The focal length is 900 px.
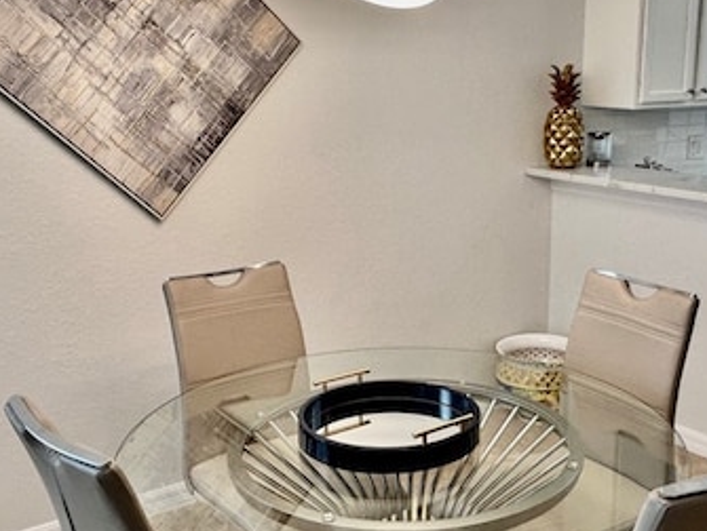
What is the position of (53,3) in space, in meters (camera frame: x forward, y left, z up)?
(2.55, 0.82, 0.72)

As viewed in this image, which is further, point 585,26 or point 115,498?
point 585,26

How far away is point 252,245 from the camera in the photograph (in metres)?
3.04

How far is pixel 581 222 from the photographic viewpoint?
11.9 feet

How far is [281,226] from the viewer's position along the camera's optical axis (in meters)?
3.09

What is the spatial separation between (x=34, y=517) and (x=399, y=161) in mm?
1691

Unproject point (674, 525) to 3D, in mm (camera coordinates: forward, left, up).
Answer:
(1100, -405, -329)

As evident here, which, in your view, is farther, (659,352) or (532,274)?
(532,274)

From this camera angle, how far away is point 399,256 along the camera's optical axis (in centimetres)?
340

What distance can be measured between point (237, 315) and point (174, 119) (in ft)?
2.23

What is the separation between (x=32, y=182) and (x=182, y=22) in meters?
0.65

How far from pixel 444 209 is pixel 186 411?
62.4 inches

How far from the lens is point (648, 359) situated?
2.24m

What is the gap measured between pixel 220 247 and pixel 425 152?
89 centimetres

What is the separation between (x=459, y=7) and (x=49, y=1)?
1478 millimetres

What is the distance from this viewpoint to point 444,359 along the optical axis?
2551 mm

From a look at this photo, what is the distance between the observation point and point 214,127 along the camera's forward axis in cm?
288

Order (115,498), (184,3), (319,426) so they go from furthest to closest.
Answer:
(184,3), (319,426), (115,498)

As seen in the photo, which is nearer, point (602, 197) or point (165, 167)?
point (165, 167)

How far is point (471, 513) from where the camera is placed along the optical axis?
1.57 meters

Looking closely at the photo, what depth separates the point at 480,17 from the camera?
134 inches

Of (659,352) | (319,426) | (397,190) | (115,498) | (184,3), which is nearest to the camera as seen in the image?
(115,498)

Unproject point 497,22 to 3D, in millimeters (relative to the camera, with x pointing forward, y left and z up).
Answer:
(3446, -557, 942)
